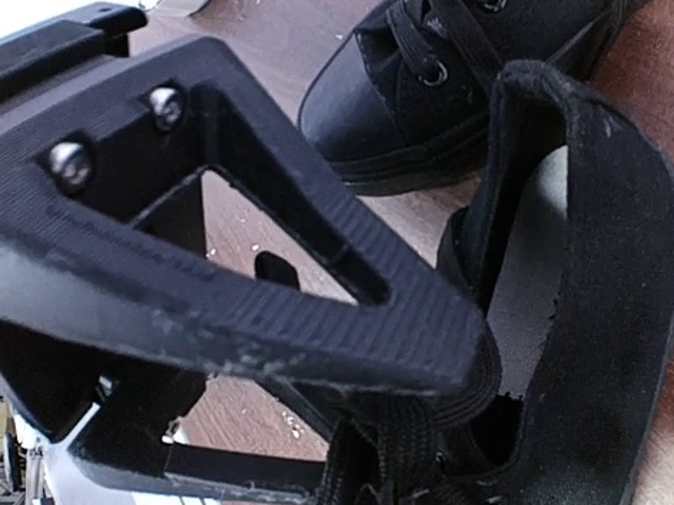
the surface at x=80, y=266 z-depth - 0.054 m
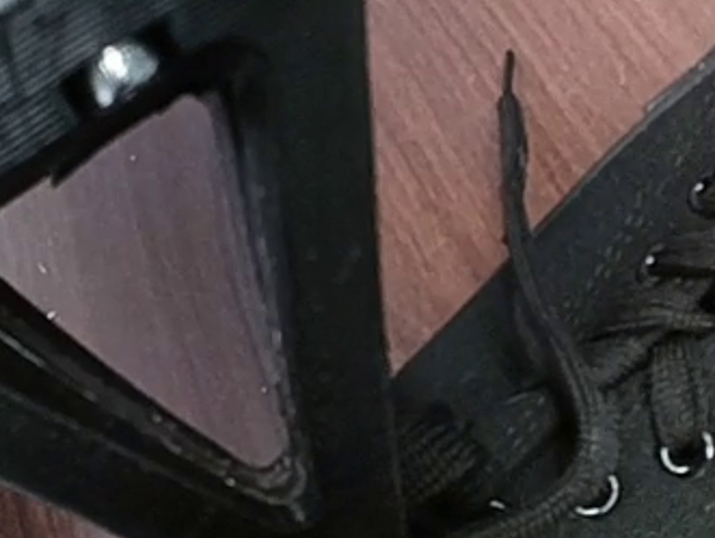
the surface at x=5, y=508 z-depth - 0.281 m
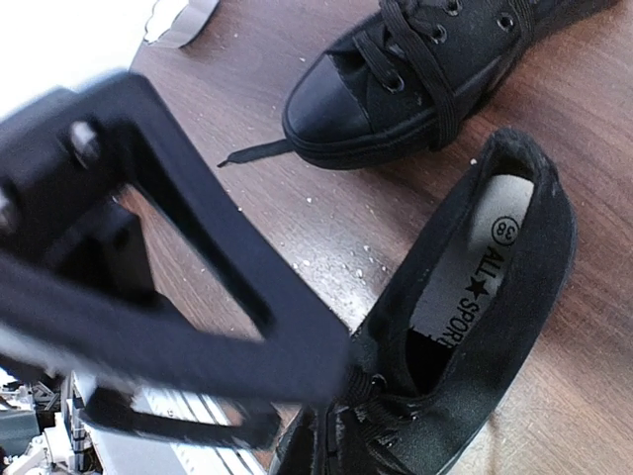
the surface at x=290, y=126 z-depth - 0.177 m
